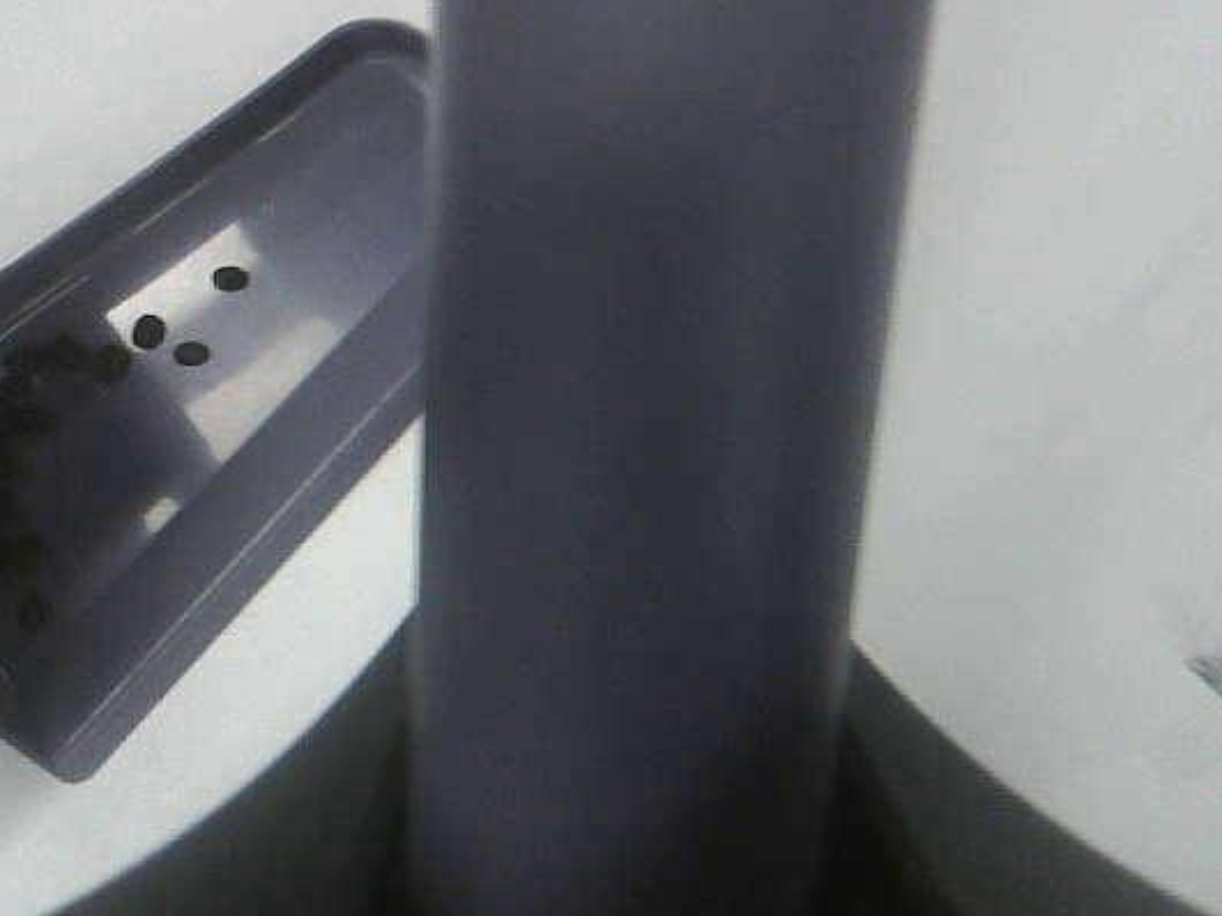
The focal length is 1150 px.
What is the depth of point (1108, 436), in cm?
34.7
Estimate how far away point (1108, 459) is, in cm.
34.6
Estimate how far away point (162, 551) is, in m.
0.321
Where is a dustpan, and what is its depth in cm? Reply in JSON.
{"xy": [173, 466], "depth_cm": 32.5}
